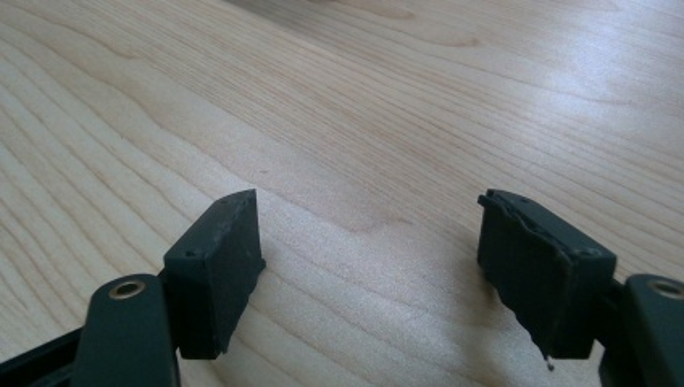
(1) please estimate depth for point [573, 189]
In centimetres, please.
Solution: 12 cm.
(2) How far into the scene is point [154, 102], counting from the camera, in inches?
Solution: 5 in.
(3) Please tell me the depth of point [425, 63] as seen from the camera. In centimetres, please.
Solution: 15 cm.
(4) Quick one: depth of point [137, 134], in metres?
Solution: 0.13 m.
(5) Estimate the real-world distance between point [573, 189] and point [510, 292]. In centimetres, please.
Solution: 6 cm.
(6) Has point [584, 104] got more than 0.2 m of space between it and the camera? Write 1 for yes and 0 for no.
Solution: 0
